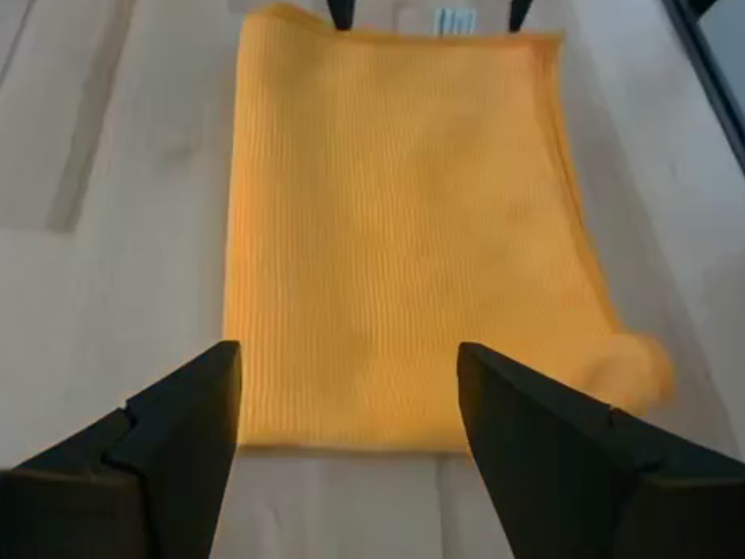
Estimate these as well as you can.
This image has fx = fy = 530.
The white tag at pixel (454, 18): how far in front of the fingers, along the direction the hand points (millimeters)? 225 mm
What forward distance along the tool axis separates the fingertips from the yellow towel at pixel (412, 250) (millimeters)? 107 mm
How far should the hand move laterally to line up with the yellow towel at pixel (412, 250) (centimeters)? Right 3.4 cm
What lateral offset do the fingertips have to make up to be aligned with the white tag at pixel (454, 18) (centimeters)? Right 7.4 cm
